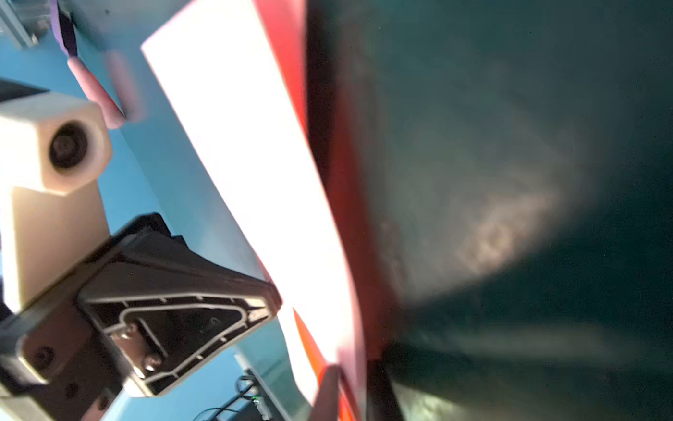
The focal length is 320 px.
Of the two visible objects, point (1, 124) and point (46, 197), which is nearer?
point (1, 124)

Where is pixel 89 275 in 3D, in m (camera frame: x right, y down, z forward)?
(-0.102, 0.025, 0.139)

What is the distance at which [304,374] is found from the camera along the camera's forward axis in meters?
0.165

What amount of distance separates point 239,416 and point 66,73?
2.335 feet

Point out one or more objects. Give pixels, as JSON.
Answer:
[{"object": "paper", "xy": [250, 155]}]

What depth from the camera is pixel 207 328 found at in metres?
0.153

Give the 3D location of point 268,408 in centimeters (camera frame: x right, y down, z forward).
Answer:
(-10.3, 28.4, 51.1)

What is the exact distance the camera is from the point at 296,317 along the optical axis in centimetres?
13.6

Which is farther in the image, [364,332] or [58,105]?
[58,105]

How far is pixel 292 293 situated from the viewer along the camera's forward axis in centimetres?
12.8

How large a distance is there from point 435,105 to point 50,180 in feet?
0.481

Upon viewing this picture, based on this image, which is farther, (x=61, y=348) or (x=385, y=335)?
(x=61, y=348)

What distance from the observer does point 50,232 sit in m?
0.134

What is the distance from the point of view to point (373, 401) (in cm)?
7.8

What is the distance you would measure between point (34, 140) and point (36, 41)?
79.0 cm

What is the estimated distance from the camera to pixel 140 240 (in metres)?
0.151

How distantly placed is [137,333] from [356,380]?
0.350 feet

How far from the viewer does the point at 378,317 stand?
0.082m
